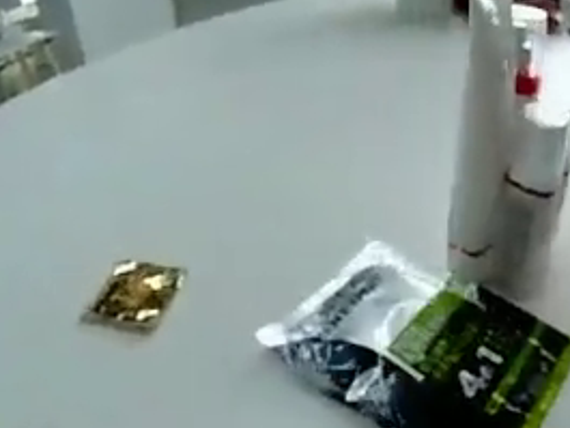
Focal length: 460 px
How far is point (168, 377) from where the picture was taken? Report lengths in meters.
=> 0.247
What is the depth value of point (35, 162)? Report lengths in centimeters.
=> 54.0
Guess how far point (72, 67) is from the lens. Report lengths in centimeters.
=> 256.4
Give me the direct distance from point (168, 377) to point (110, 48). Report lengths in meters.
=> 2.750
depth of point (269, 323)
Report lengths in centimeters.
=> 27.2
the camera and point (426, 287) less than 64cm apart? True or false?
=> true
